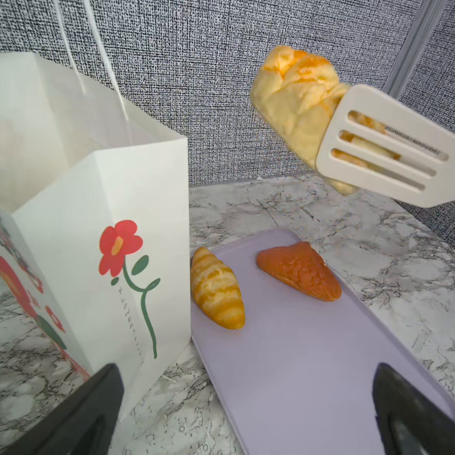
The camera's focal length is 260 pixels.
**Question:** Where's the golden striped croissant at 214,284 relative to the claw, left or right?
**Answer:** left

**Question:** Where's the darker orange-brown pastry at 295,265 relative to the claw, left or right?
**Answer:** right

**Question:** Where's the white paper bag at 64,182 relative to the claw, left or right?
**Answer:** left

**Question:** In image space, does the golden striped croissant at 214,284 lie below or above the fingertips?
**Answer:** above

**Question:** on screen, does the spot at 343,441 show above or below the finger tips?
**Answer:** below

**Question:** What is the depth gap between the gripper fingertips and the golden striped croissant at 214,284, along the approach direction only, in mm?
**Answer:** 232 mm

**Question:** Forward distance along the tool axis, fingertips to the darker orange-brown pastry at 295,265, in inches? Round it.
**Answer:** 11 in

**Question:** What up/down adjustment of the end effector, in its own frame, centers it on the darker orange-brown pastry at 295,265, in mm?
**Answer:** down 143 mm

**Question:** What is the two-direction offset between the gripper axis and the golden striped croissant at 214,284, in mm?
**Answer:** left 39 mm, then down 136 mm

